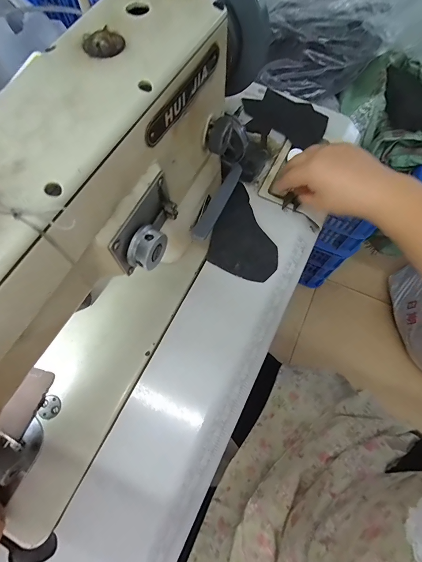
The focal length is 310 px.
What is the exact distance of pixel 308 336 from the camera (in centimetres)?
108.2

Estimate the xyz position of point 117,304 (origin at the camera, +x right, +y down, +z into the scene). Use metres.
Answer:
(-0.118, 0.029, 0.387)

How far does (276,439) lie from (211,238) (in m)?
0.325

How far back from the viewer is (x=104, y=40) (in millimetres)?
211

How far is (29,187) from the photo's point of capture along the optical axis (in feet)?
0.572

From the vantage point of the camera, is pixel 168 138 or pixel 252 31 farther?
pixel 252 31

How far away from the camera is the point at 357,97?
2.111ft

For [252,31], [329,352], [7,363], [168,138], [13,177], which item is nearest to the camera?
[13,177]

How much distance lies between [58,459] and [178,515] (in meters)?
0.139

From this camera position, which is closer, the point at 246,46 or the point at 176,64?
the point at 176,64

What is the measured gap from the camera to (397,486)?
0.931ft

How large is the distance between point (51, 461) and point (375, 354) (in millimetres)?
1026

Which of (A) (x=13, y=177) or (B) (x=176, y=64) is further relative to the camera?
(B) (x=176, y=64)

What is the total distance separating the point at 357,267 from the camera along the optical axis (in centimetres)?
107.8

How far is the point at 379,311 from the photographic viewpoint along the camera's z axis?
1.072m

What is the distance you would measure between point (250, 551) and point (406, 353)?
33.78 inches

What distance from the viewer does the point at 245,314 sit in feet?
1.270

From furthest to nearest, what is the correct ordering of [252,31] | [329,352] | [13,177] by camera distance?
[329,352] > [252,31] > [13,177]

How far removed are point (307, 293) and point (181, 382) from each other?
83.6 centimetres

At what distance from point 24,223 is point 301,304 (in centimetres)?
102.8

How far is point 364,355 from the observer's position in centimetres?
104.5

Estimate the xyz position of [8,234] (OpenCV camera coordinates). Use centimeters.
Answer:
(-11.0, -2.5, 16.7)

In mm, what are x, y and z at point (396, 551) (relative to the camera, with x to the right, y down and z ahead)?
(132, 193, 218)
